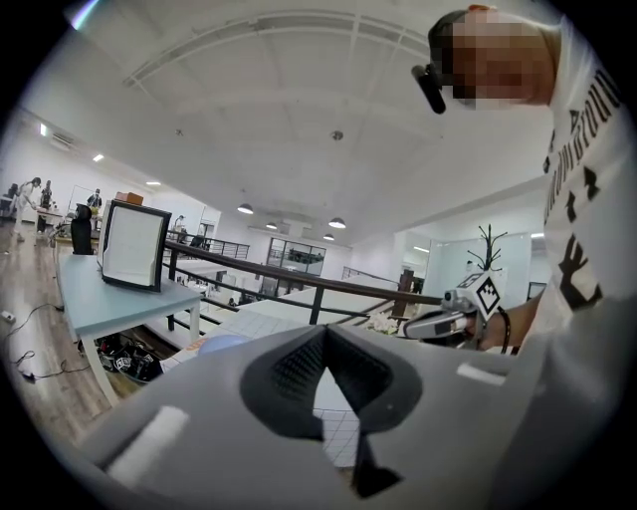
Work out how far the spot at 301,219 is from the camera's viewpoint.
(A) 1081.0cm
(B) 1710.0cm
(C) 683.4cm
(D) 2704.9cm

C

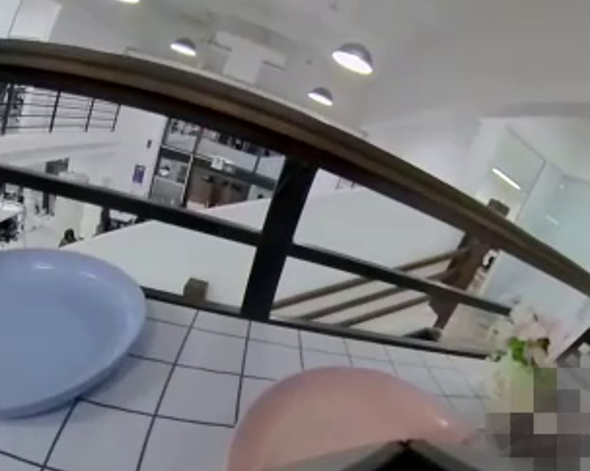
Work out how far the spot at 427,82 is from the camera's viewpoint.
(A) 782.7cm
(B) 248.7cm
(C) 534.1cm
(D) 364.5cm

D

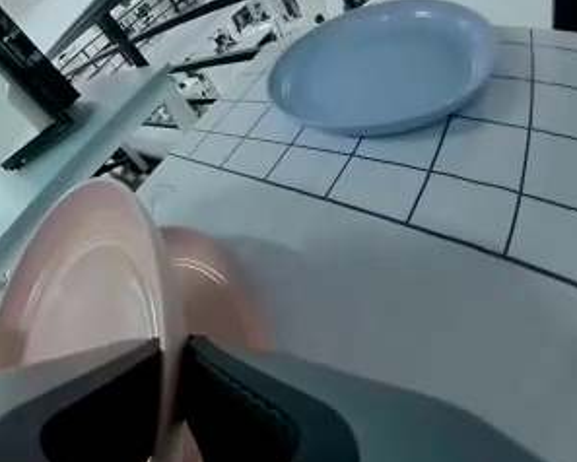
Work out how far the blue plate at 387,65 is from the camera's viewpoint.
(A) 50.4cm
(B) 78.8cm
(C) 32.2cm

C

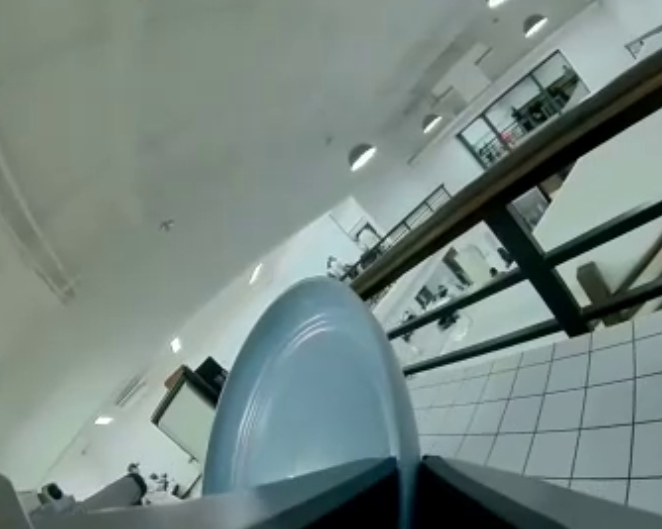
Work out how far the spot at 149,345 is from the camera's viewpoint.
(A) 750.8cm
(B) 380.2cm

B

